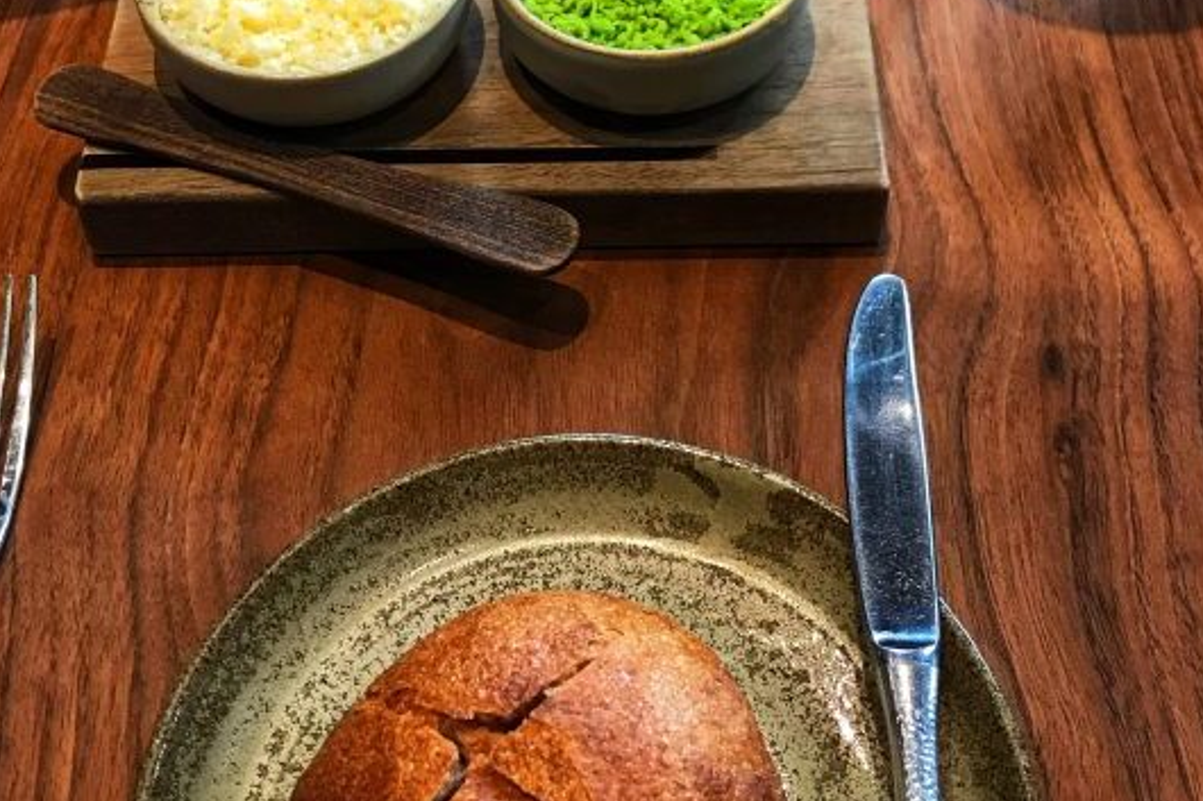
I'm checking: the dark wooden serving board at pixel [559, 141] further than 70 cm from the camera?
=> nope
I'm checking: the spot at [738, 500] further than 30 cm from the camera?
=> yep
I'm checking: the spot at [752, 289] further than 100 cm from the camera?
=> nope
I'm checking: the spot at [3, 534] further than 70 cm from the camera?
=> nope
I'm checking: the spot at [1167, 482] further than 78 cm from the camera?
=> nope
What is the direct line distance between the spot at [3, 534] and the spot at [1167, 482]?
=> 26.9 cm
